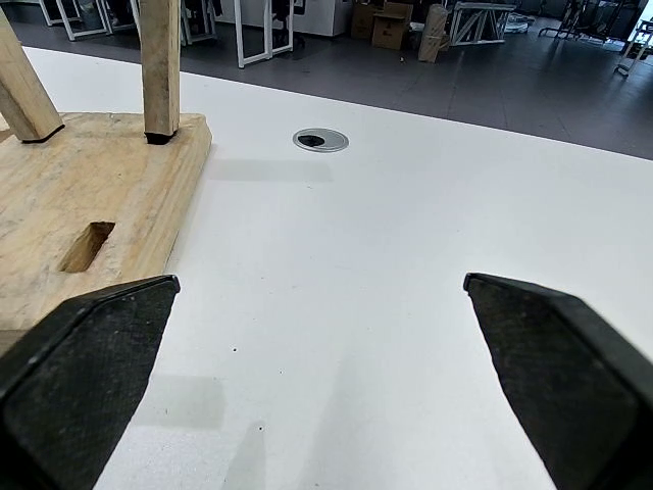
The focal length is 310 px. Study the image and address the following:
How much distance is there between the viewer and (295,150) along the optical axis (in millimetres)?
295

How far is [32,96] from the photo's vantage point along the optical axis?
21.6 centimetres

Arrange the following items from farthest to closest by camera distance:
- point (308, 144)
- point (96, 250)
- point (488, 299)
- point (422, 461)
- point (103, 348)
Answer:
1. point (308, 144)
2. point (96, 250)
3. point (422, 461)
4. point (488, 299)
5. point (103, 348)

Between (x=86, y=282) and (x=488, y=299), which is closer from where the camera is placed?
(x=488, y=299)

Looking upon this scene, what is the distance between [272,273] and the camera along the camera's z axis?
0.605 ft

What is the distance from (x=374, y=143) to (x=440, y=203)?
10.9 centimetres

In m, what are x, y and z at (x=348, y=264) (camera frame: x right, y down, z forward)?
(0.016, 0.000, 0.193)

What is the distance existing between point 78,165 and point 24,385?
0.214m

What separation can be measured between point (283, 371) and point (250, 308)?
4.0 cm

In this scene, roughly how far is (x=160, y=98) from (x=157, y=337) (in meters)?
0.200

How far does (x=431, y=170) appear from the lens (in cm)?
28.1

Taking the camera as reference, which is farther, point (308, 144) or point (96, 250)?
point (308, 144)

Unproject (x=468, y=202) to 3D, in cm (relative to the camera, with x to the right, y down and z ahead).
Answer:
(11.7, -5.0, 24.9)

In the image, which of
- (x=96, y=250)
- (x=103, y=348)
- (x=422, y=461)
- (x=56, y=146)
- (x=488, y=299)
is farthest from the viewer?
(x=56, y=146)

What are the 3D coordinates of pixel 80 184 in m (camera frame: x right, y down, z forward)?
(-0.150, -0.050, 0.191)

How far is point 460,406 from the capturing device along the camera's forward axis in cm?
13.6

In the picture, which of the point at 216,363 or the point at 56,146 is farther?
the point at 56,146

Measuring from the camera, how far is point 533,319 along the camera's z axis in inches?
2.68

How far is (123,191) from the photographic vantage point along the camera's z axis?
188mm

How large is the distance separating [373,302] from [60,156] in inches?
9.30

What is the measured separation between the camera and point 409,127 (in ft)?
1.141

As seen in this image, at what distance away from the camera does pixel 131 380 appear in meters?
0.075

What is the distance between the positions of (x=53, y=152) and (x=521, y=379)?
0.298m
